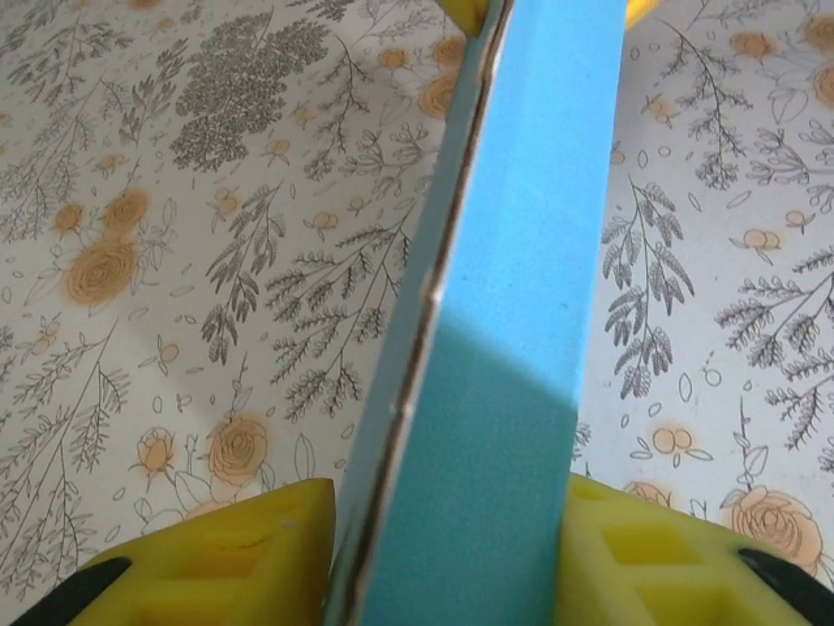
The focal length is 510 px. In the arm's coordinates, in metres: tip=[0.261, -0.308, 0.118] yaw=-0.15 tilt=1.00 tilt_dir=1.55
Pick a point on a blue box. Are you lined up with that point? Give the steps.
Blue box: pixel (521, 326)
Where the gripper would land if it went straight down: (431, 499)
Error right in the picture ≈ 0.020 m
Error up in the picture ≈ 0.020 m
Picture right, in the arm's axes = (cos(yaw), sin(yaw)) = (cos(-0.15), sin(-0.15)) = (0.989, -0.149)
Picture up, in the arm's axes = (-sin(yaw), cos(yaw)) = (0.149, 0.989)
Move = error right * picture right + error up * picture up = 0.020 * (0.989, -0.149) + 0.020 * (0.149, 0.989) = (0.023, 0.017) m
Goal = tip + move = (0.261, -0.308) + (0.023, 0.017) = (0.284, -0.291) m
Distance to move = sqrt(0.023^2 + 0.017^2) = 0.029 m
Lined up (within 0.02 m)? 0.029 >= 0.02, so no
